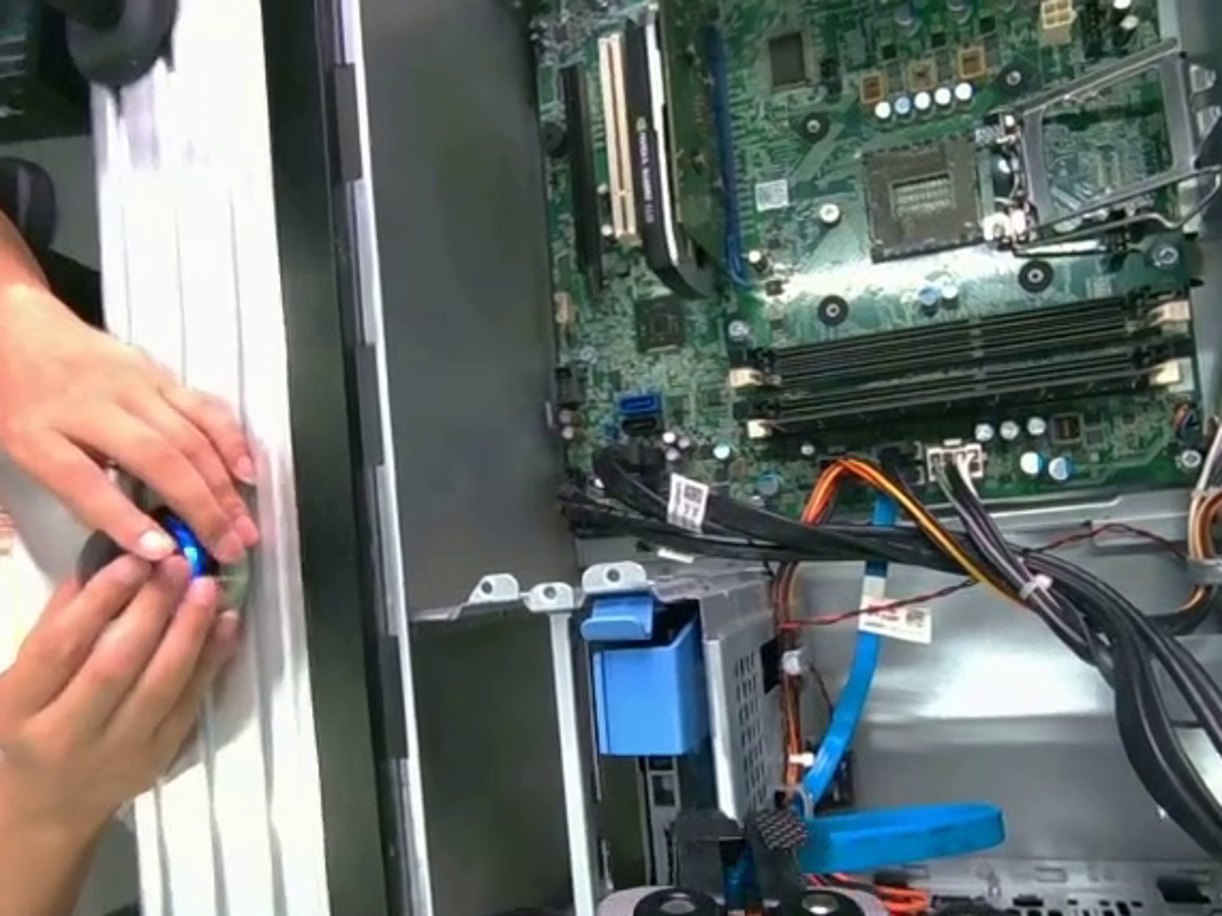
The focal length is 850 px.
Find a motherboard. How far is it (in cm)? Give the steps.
Location: (882, 230)
Endpoints: (551, 256), (1195, 256)
Size in the image = 1195 − 551 = 644 px
True size ≈ 25.2 cm
Distance = focal length × true size ÷ size in the image = 850 × 25.2 ÷ 644 = 33.3 cm
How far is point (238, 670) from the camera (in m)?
0.454
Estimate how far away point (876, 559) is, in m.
0.280
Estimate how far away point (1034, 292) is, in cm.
31.2
